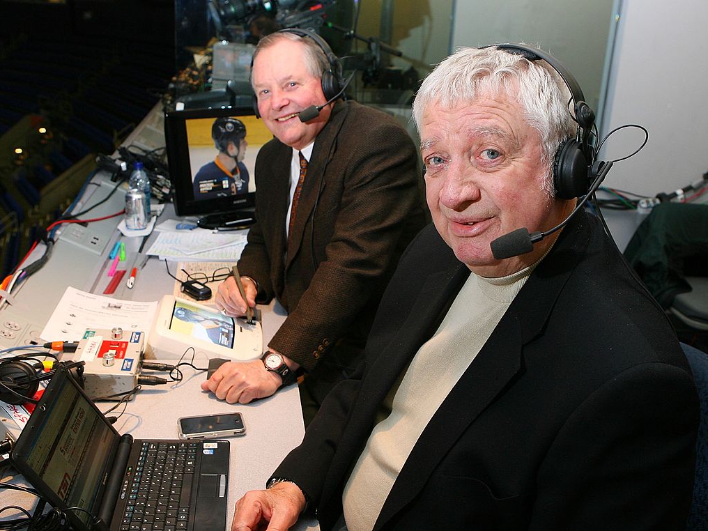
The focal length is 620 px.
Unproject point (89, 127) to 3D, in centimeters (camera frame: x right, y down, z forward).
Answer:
(-200, -104, 468)

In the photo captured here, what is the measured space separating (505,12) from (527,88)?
2.39 metres

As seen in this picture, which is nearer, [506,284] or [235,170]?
[506,284]

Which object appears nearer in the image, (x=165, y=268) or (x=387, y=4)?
(x=165, y=268)

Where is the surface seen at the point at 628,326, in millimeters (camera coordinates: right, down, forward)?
(366, 81, 823)

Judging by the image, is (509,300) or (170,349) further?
(170,349)

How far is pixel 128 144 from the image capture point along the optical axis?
3139mm

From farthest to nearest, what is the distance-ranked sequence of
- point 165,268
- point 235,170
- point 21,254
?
point 21,254 > point 235,170 > point 165,268

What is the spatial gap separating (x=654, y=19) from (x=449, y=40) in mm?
940

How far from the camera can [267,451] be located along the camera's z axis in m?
1.21

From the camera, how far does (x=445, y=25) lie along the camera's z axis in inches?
124

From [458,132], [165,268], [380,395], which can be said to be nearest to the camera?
[458,132]

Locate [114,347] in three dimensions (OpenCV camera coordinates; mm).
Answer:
(-530, 181, 1369)

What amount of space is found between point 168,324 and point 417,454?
2.61 feet

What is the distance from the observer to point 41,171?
375 centimetres

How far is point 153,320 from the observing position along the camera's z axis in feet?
5.25

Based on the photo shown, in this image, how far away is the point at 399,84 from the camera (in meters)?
3.40

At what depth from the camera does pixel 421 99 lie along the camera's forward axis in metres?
1.00

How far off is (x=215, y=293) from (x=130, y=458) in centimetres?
75

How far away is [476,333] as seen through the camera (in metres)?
1.04

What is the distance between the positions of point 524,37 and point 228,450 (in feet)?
8.51

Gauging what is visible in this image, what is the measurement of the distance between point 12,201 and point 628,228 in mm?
3296

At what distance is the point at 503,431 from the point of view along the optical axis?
0.91 meters
